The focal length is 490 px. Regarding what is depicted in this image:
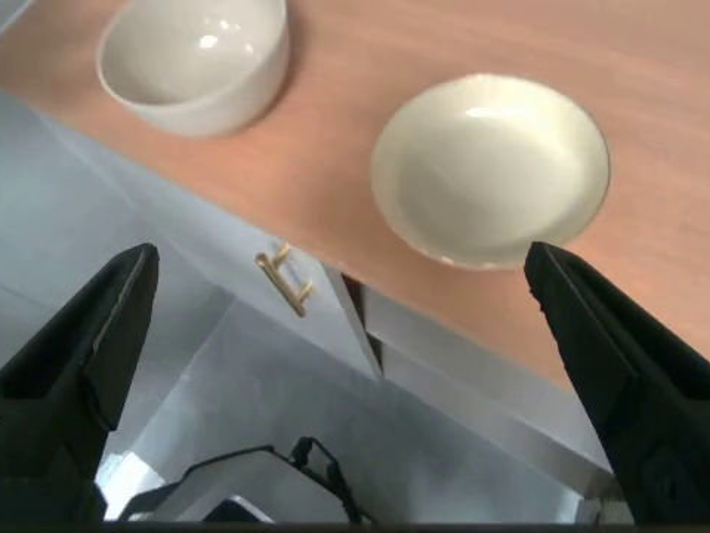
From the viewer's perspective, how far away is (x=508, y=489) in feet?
3.029

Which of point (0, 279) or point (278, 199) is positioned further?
point (0, 279)

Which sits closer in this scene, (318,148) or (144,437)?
(318,148)

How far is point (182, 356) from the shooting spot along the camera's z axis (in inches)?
41.26

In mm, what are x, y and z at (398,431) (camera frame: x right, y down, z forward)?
(84, 331, 982)

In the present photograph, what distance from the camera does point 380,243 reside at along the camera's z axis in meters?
0.338

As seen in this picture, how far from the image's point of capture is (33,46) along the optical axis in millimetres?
493

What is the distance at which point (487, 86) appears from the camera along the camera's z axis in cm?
33.8

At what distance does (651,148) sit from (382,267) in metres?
0.188

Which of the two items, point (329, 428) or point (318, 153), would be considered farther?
point (329, 428)

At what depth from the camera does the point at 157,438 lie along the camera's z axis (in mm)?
1034

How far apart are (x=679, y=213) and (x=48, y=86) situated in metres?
0.561

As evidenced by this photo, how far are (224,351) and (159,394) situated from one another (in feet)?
0.552

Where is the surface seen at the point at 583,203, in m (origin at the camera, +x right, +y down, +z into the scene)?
(0.136, -0.038, 0.303)

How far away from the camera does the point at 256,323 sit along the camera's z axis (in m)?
1.105

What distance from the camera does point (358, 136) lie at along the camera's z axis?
37.0 centimetres

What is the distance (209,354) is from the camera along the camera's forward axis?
42.98 inches

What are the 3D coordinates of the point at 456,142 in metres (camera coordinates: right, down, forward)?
(0.070, -0.087, 0.349)

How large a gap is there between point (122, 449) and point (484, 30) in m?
1.041

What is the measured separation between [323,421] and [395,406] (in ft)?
0.503

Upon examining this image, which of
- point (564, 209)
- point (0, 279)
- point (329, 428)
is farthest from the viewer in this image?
point (329, 428)

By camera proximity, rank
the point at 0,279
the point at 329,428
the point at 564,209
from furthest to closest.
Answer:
the point at 329,428 > the point at 0,279 > the point at 564,209

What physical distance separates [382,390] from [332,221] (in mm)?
730
